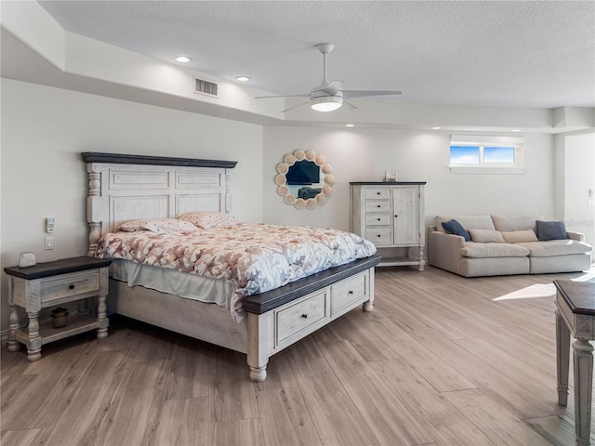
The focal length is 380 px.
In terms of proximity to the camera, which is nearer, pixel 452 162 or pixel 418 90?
pixel 418 90

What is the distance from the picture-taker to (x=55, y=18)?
2926mm

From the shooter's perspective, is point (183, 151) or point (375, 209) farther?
point (375, 209)

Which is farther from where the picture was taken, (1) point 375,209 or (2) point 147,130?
(1) point 375,209

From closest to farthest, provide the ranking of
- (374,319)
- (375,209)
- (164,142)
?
(374,319)
(164,142)
(375,209)

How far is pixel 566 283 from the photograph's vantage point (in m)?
2.04

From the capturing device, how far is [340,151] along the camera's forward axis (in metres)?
6.21

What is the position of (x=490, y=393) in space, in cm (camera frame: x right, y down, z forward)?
(121, 107, 237)

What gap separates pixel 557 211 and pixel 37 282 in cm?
793

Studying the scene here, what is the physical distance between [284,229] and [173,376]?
1.96m

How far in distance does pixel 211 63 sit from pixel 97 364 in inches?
119

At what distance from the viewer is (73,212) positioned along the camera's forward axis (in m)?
3.67

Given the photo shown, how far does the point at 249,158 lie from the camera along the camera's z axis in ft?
18.4

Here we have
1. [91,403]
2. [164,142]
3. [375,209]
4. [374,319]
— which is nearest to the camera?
[91,403]

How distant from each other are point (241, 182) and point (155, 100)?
1.71 meters

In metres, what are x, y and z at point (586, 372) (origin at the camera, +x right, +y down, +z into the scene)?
(1.31, 0.68, 1.72)

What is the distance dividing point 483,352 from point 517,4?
2.61m

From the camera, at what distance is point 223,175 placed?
5.09m

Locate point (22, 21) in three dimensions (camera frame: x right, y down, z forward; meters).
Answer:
(-1.81, -1.33, 2.50)

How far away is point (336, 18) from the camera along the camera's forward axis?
291 cm

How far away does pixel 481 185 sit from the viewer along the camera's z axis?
267 inches

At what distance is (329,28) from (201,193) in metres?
2.56

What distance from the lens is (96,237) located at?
370 centimetres
